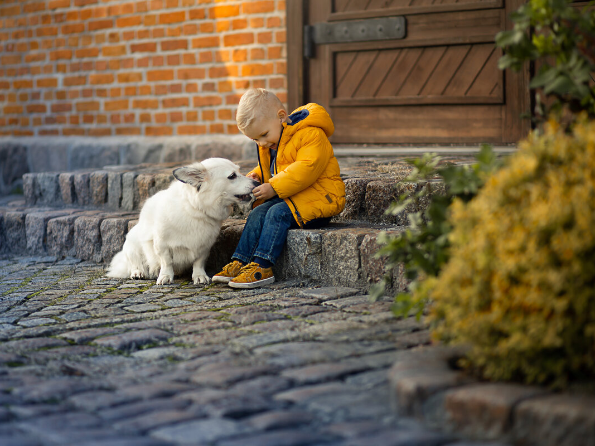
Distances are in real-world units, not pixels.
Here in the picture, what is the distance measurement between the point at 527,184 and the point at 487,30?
3.82 meters

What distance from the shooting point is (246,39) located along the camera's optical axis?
6288 mm

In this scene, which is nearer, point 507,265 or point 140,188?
point 507,265

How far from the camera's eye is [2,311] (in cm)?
341

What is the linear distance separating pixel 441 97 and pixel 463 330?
400cm

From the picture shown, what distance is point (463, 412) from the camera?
1786mm

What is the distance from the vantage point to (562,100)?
2376 millimetres

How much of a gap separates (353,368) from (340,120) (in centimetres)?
413

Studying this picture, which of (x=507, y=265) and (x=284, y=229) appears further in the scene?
(x=284, y=229)

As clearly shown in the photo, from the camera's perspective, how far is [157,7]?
676 cm

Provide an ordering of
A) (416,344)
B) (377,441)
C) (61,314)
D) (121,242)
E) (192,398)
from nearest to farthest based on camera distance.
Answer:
1. (377,441)
2. (192,398)
3. (416,344)
4. (61,314)
5. (121,242)

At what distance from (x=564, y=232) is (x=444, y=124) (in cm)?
406

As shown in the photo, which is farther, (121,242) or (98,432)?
(121,242)

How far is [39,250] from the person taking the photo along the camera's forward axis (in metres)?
5.49

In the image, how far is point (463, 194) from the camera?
2391mm

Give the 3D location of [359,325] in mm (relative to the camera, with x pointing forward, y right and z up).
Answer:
(2845, 269, -445)

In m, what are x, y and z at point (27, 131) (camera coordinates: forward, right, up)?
(7.88, -3.22, 1.09)

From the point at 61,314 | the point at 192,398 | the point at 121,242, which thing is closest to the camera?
the point at 192,398

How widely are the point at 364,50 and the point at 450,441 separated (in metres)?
4.66

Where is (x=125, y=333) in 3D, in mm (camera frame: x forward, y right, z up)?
(2896, -757, -484)

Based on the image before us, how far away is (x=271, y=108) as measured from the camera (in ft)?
12.5

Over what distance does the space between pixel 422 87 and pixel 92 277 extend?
317 cm

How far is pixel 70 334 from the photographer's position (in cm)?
293
